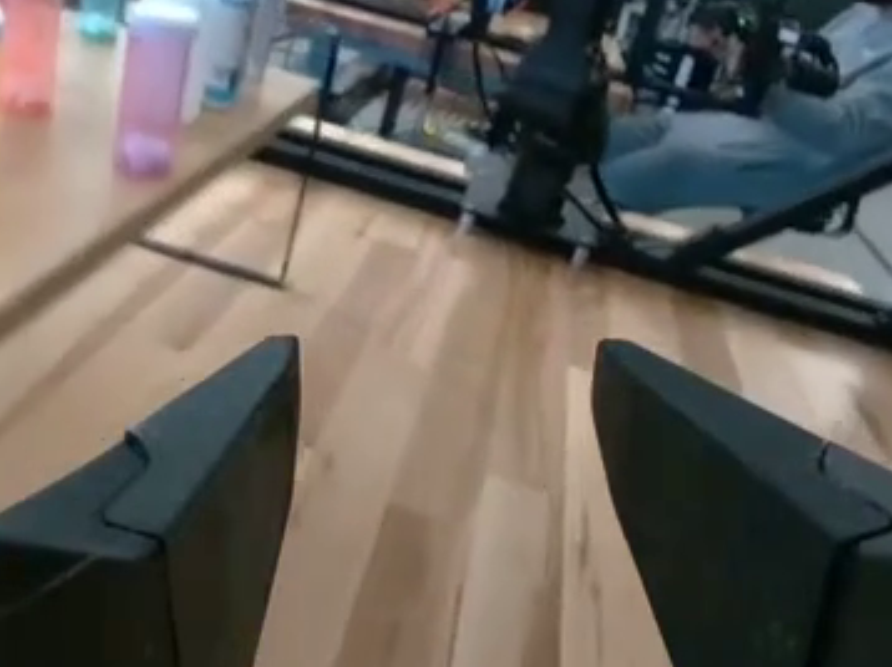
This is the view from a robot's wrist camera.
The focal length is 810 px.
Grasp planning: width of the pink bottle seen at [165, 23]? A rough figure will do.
approx. 2 cm
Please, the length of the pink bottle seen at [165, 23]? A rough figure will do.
approx. 6 cm
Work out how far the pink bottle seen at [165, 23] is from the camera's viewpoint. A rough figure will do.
approx. 28 cm
